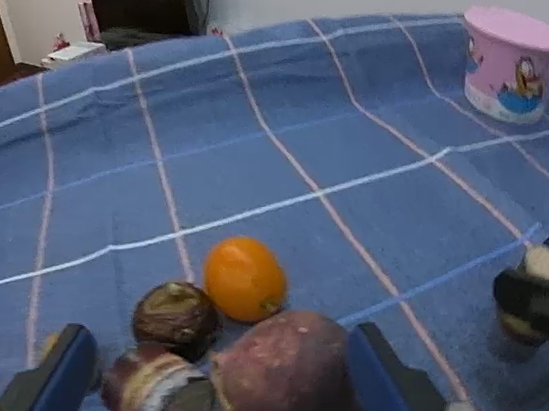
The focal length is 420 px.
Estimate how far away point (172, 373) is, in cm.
13.7
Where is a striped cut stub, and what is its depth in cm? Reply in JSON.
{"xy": [157, 400], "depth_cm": 12.9}
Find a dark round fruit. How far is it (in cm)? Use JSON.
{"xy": [177, 320], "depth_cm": 16.8}
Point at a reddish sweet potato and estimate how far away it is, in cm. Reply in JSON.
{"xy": [282, 378], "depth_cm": 11.8}
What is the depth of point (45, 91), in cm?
34.3
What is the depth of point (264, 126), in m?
0.33
